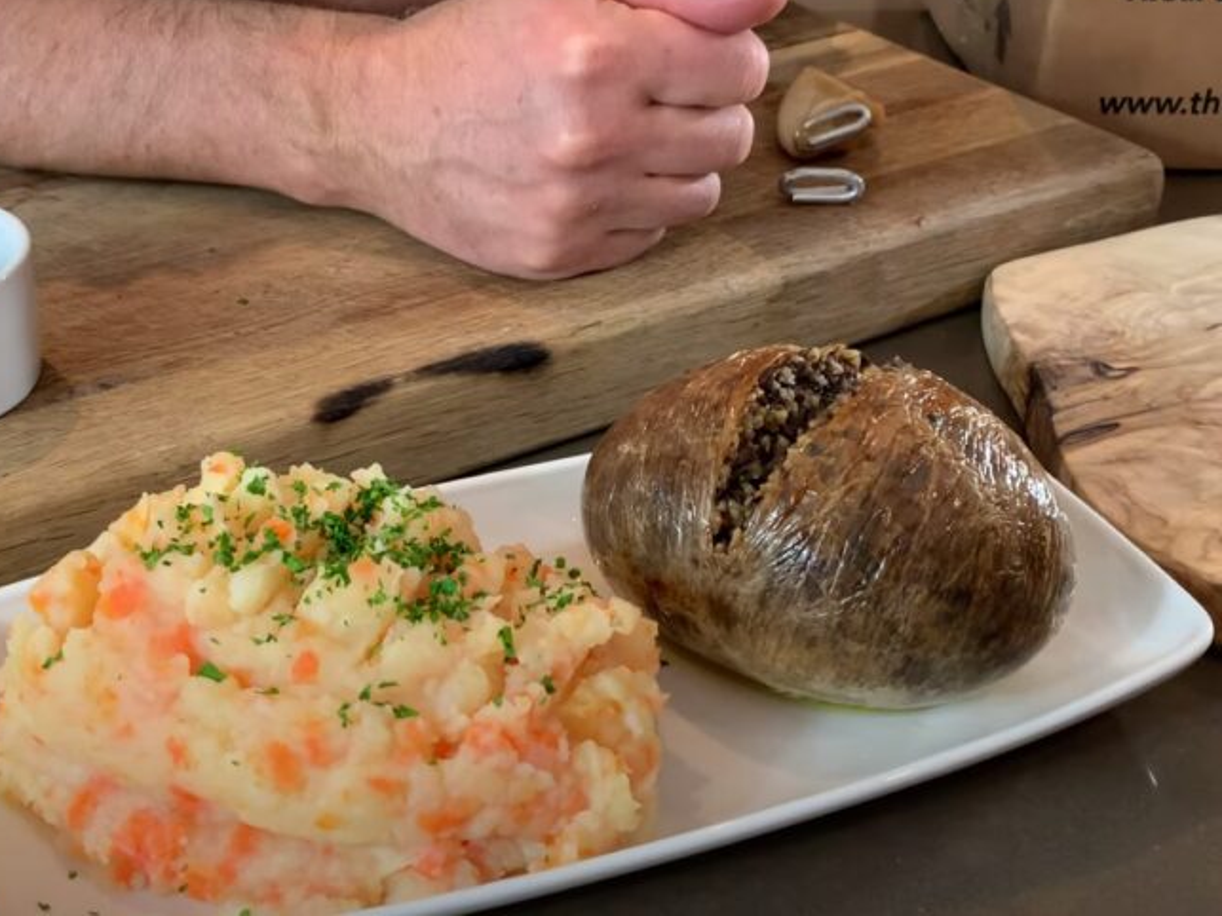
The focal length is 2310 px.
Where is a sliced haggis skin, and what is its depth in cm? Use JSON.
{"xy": [831, 525], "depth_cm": 54.5}
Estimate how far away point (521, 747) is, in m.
0.51
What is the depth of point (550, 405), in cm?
68.1
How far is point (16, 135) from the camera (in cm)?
76.6
